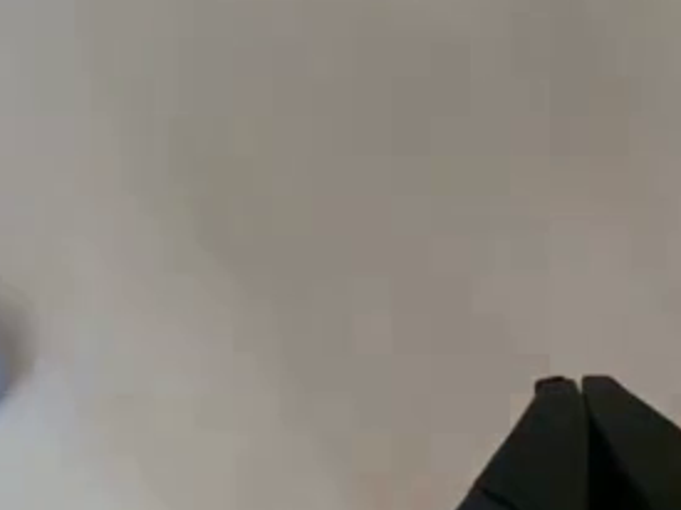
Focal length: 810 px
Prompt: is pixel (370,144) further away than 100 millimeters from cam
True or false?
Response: True

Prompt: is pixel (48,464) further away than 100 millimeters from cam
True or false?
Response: True

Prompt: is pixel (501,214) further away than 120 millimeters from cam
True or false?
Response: True

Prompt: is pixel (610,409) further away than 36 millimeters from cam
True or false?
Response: True

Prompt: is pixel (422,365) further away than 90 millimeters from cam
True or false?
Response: True

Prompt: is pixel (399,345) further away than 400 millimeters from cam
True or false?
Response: False

